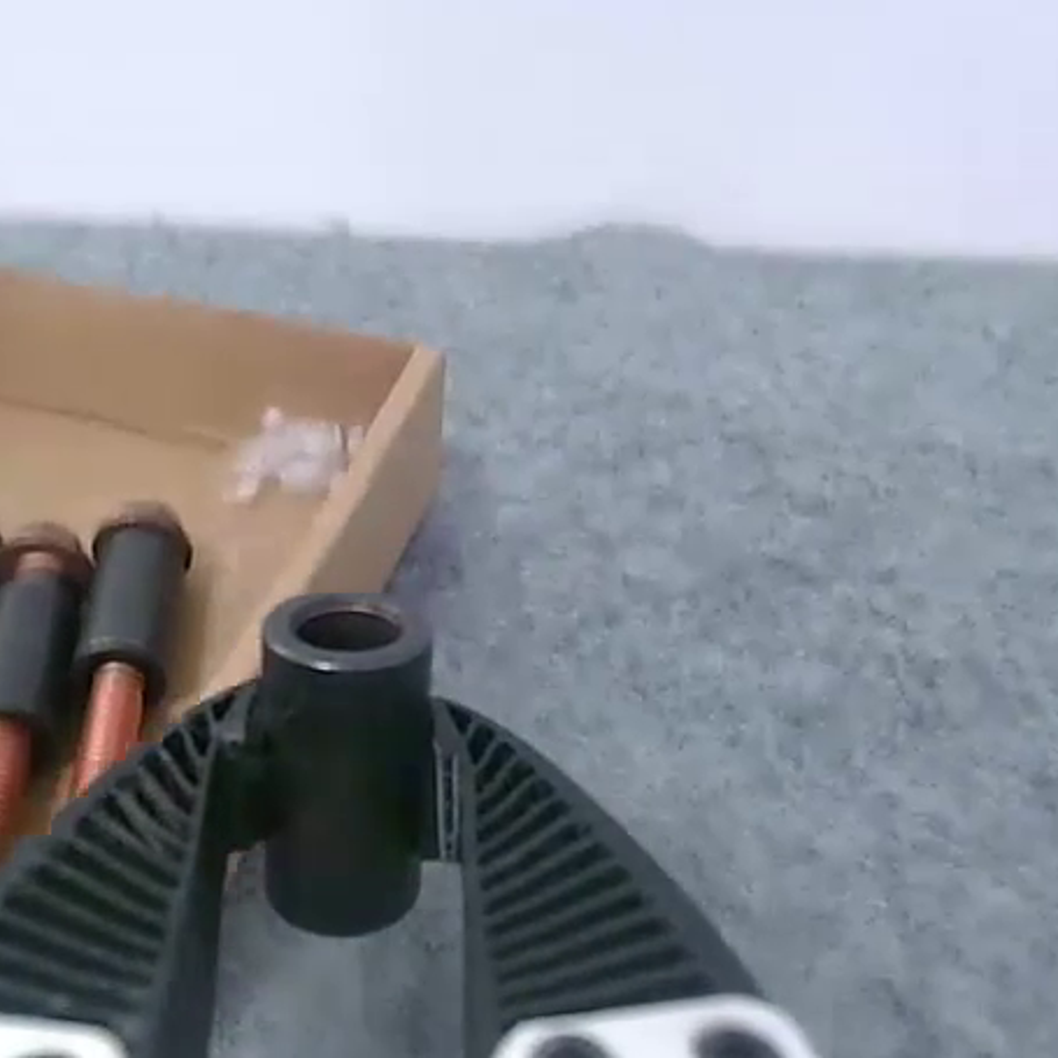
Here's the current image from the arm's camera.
Q: I'm curious how long the black sleeve near [340, 745] is.
A: 1.5 inches
Q: need width of the black sleeve near [340, 745]
A: 0.7 inches
Q: Calculate the distance from the small white scrap near [291, 447] to the cardboard box near [398, 449].
A: 1.9 inches
